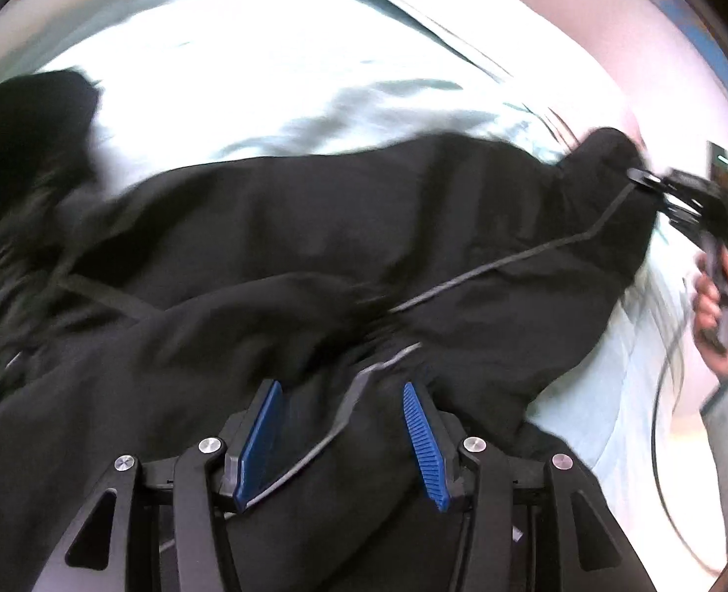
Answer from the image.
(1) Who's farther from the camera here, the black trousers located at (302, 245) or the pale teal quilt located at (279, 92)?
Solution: The pale teal quilt.
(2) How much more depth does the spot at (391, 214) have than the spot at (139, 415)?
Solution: Approximately 68 millimeters.
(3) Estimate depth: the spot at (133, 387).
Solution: Approximately 104 millimeters.
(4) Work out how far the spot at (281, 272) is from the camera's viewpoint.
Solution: Approximately 150 millimeters.
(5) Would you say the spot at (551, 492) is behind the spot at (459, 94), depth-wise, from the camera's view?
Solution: No.
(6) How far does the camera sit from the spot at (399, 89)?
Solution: Approximately 238 millimeters.
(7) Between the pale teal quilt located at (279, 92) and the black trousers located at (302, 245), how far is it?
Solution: Approximately 147 millimeters.
